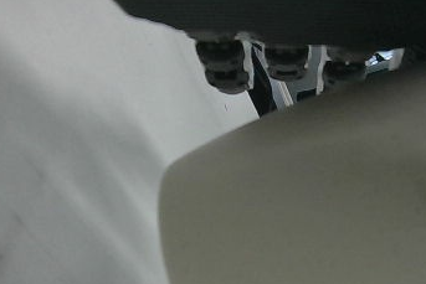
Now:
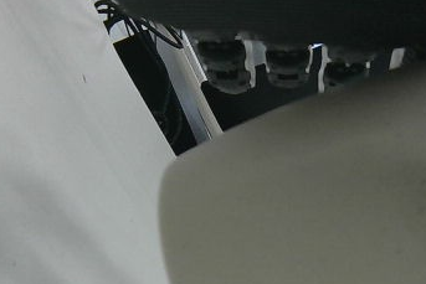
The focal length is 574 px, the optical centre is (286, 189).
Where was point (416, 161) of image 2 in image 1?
moved
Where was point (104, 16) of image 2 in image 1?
hidden
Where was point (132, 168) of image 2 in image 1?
hidden
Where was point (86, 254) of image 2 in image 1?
hidden
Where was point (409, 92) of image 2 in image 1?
on the gripper
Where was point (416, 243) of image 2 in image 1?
moved
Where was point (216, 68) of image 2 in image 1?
on the gripper
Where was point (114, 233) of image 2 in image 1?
hidden
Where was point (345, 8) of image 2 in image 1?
on the gripper
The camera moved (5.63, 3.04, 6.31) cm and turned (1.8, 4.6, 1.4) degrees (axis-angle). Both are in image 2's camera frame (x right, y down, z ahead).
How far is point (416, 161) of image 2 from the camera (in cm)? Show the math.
Match in image 1: it moved, so can't triangulate
Depth by eye ≈ 10.5 cm
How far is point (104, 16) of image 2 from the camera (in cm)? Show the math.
Match in image 1: hidden, so can't triangulate
Depth by eye ≈ 55.7 cm
